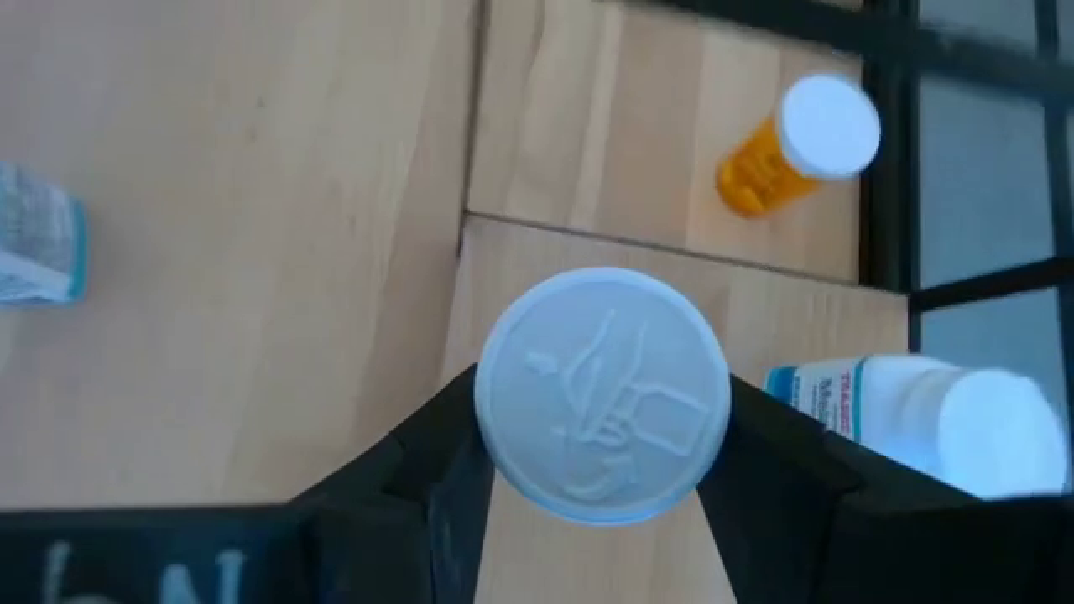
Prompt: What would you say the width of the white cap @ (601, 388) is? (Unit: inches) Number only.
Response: 1.5

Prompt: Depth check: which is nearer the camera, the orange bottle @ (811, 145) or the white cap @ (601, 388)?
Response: white cap

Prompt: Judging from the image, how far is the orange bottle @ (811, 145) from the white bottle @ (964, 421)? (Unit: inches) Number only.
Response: 5.2

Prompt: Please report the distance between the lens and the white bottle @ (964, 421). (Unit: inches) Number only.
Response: 5.2

